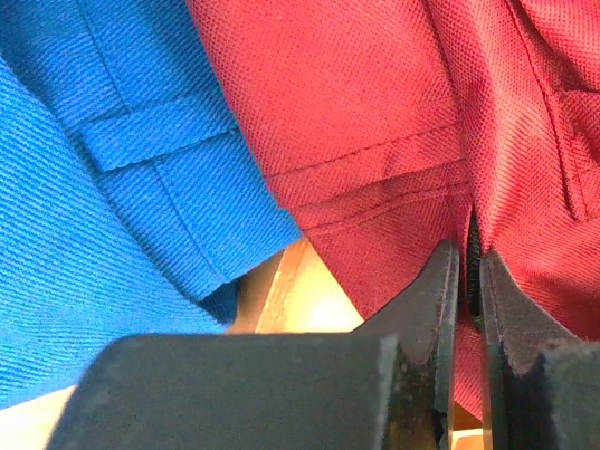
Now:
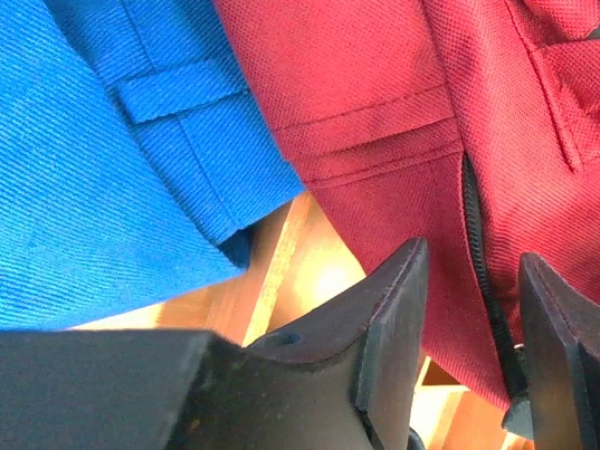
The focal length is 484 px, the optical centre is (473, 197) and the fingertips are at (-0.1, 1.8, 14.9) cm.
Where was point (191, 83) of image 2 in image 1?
[169, 123]
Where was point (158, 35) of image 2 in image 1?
[130, 67]
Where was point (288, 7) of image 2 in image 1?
[284, 39]
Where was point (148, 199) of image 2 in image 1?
[117, 260]
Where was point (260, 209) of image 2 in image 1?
[249, 261]
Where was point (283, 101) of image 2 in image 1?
[279, 143]
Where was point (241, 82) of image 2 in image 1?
[228, 120]
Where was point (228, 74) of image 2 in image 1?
[212, 112]
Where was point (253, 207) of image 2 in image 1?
[240, 259]
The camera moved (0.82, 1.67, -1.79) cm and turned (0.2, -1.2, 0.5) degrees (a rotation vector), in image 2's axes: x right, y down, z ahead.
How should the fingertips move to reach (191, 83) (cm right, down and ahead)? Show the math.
Match in image 1: (169, 123)
Lens distortion: small
Without the rotation = (169, 123) rotated by (-0.2, 1.2, -0.5) degrees = (182, 128)
Shift in y = 128 - 83 = 45 px
Pixels from centre = 128 - 197 = -69 px
Depth = (focal length * move down - pixels from centre * move ahead) / shift = (484 * 1.67 - (-69) * (-1.79)) / 45 = (808.28 - 123.51) / 45 = 684.77 / 45 = 15.2 cm
Right of the camera = (x - centre x) * depth / focal length = (191 - 473) * 15.2 / 484 = -8.9 cm
Down from the camera = (y - centre y) * depth / focal length = (83 - 197) * 15.2 / 484 = -3.6 cm
Offset = (right, down, depth) - fingertips = (-8.9, -3.6, 15.2) - (-0.1, 1.8, 14.9) = (-8.8, -5.4, 0.3) cm
Would the fingertips close on that exact spot? no
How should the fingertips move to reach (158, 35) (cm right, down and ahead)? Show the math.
Match in image 1: (130, 67)
Lens distortion: small
Without the rotation = (130, 67) rotated by (-0.2, 1.2, -0.5) degrees = (144, 74)
Shift in y = 74 - 35 = 39 px
Pixels from centre = 74 - 197 = -123 px
Depth = (focal length * move down - pixels from centre * move ahead) / shift = (484 * 1.67 - (-123) * (-1.79)) / 39 = (808.28 - 220.17) / 39 = 588.11 / 39 = 15.1 cm
Right of the camera ≈ -10.0 cm
Down from the camera ≈ -5.1 cm
Offset = (right, down, depth) - fingertips = (-10.0, -5.1, 15.1) - (-0.1, 1.8, 14.9) = (-9.9, -6.9, 0.2) cm
Would the fingertips close on that exact spot? no
